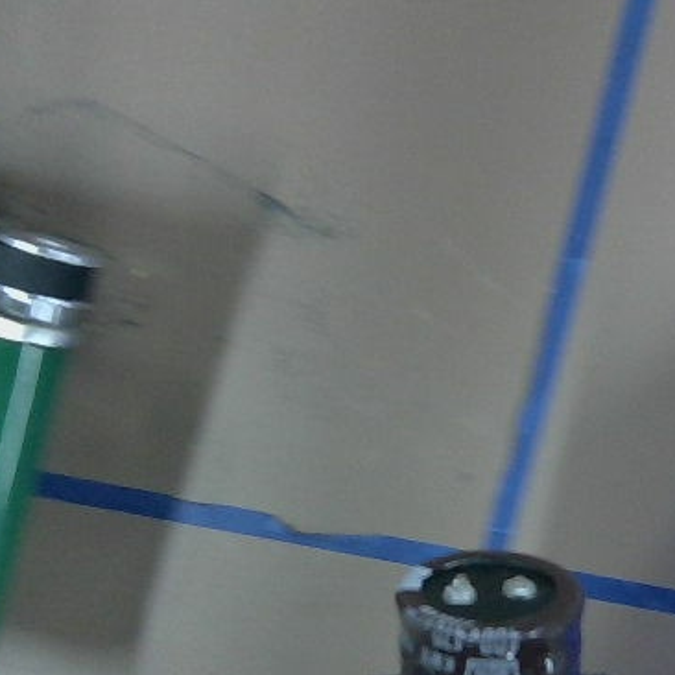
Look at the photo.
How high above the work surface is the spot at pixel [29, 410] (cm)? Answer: The spot at pixel [29, 410] is 6.9 cm above the work surface.
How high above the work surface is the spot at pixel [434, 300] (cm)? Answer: Measured up from the work surface, the spot at pixel [434, 300] is at 0.0 cm.
